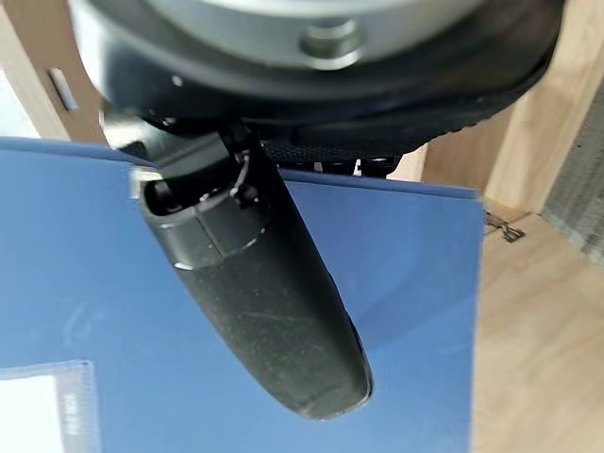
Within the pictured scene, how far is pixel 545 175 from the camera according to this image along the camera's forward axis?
0.600 metres

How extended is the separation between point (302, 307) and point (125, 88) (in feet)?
0.181

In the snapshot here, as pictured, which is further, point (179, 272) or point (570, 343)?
point (570, 343)

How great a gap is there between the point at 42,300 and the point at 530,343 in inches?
22.88

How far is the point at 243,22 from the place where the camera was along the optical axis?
3.9cm

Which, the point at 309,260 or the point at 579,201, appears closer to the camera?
the point at 309,260

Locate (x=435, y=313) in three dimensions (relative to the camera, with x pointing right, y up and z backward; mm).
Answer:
(68, -39, -144)

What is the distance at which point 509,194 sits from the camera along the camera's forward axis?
674 millimetres

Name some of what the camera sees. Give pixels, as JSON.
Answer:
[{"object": "folder", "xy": [415, 284]}]

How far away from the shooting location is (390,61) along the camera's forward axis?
0.044m

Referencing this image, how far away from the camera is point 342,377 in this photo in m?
0.076

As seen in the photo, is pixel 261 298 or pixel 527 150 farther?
pixel 527 150

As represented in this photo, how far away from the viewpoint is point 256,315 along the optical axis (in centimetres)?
6.5

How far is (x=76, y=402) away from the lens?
117 mm

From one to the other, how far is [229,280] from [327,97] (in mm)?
40

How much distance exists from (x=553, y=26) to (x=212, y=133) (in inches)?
2.48

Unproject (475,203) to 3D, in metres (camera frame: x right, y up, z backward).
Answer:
(0.074, 0.014, -0.122)

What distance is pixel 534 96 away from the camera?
56.6cm
